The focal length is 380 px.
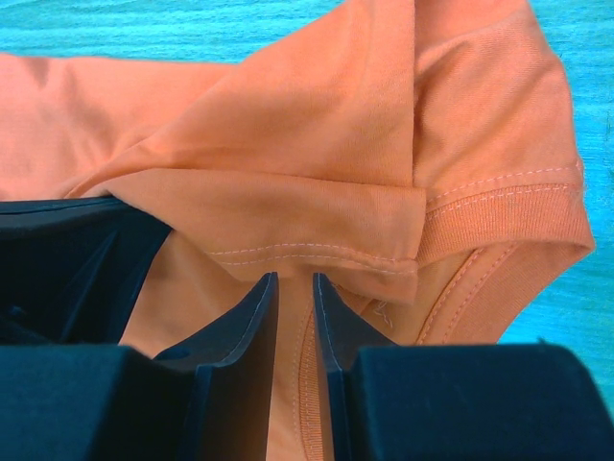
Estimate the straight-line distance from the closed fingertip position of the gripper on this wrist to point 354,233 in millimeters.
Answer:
31

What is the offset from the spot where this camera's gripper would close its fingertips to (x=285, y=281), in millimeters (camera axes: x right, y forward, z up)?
(-5, 23, -3)

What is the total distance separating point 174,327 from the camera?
20.1 centimetres

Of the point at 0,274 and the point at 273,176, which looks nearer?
the point at 0,274

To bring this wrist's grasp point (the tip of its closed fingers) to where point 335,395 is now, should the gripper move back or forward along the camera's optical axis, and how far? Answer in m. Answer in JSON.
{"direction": "back", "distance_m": 0.102}

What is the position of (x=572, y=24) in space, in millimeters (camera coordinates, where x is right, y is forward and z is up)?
(97, 137, 76)

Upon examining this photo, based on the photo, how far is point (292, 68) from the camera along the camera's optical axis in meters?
0.153

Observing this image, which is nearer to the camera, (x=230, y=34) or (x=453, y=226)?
(x=453, y=226)

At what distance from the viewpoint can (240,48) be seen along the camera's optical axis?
17.5 cm

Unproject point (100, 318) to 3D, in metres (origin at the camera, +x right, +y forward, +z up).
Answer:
(-0.081, 0.144, -0.033)

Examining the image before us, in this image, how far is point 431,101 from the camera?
0.139m

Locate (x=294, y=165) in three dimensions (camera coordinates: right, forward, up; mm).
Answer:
(-7, 160, 28)

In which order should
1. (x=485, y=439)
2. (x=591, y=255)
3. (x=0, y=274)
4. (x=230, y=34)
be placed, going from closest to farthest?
(x=485, y=439) < (x=0, y=274) < (x=591, y=255) < (x=230, y=34)

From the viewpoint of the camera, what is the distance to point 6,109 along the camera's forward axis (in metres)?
0.213

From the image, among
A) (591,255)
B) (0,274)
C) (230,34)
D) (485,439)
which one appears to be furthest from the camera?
(230,34)

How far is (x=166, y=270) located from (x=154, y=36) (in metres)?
0.118

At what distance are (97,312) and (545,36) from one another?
19.9cm

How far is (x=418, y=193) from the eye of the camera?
0.466 feet

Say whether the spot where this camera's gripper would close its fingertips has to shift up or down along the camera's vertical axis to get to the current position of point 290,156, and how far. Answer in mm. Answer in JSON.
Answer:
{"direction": "up", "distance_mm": 52}

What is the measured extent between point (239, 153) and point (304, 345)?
0.094m

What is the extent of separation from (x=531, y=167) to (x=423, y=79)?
5.1 cm

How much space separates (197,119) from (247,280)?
7.6 cm

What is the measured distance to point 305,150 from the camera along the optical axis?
15.7 cm

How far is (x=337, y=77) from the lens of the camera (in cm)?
14.8

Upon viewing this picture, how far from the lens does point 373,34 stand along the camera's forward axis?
14.0cm

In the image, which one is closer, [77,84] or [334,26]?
[334,26]

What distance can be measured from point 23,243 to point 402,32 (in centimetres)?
14.8
